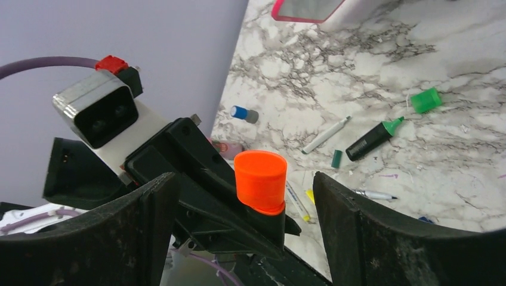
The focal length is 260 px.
- Seen by the camera, which item is not farther right, the dark blue cap at 237,111 or the highlighter at 380,134? Format: JSON
- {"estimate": "the dark blue cap"}
- To crop this photo so the highlighter at 380,134 stays in but the dark blue cap at 237,111 is cut off, which side should I trim from, left or right? Format: JSON
- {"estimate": "left"}
- If each object's y is its pixel distance from the top edge of the image, which is farther from zero, the dark blue cap at 237,111 or the orange cap at 261,166? Format: JSON
- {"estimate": "the orange cap"}
